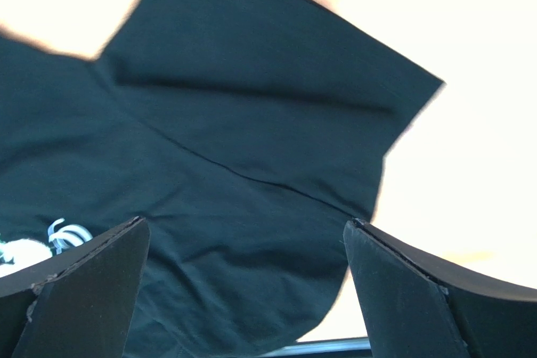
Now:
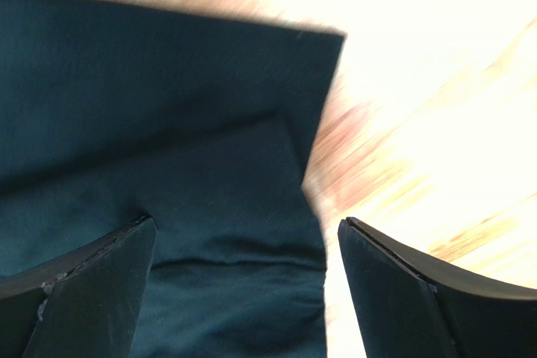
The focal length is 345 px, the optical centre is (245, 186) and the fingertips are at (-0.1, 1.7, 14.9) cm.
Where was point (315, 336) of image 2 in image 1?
[336, 277]
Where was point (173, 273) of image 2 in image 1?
[271, 190]
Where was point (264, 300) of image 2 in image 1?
[315, 235]
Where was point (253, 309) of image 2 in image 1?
[305, 240]
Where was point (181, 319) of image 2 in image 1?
[252, 228]
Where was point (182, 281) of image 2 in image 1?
[274, 197]
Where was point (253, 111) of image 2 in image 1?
[377, 104]
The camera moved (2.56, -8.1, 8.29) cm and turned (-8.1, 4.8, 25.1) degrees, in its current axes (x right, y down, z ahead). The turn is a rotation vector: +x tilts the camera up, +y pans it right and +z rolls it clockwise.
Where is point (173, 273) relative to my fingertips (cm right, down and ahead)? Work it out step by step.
In image 1: (271, 190)
Lens distortion: small
Without the rotation = (271, 190) rotated by (8.1, -4.8, -25.1) degrees = (232, 137)
Shift in y = 137 - 273 = -136 px
Pixels from centre = 137 - 186 = -49 px
Depth = (focal length * move down - pixels from centre * move ahead) / shift = (345 * (-8.1) - (-49) * 8.29) / (-136) = (-2794.5 - (-406.21)) / (-136) = -2388.29 / (-136) = 17.6 cm
Right of the camera = (x - centre x) * depth / focal length = (173 - 245) * 17.6 / 345 = -3.7 cm
Down from the camera = (y - centre y) * depth / focal length = (273 - 186) * 17.6 / 345 = 4.4 cm
Offset = (right, down, depth) - fingertips = (-3.7, 4.4, 17.6) - (-0.1, 1.7, 14.9) = (-3.6, 2.7, 2.7) cm
Between the fingers? no
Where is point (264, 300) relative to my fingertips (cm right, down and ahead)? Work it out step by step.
In image 1: (315, 235)
Lens distortion: small
Without the rotation = (315, 235) rotated by (8.1, -4.8, -25.1) degrees = (289, 160)
Shift in y = 160 - 300 = -140 px
Pixels from centre = 160 - 186 = -26 px
Depth = (focal length * move down - pixels from centre * move ahead) / shift = (345 * (-8.1) - (-26) * 8.29) / (-140) = (-2794.5 - (-215.54)) / (-140) = -2578.96 / (-140) = 18.4 cm
Right of the camera = (x - centre x) * depth / focal length = (264 - 245) * 18.4 / 345 = 1.0 cm
Down from the camera = (y - centre y) * depth / focal length = (300 - 186) * 18.4 / 345 = 6.1 cm
Offset = (right, down, depth) - fingertips = (1.0, 6.1, 18.4) - (-0.1, 1.7, 14.9) = (1.1, 4.4, 3.5) cm
Between the fingers? no
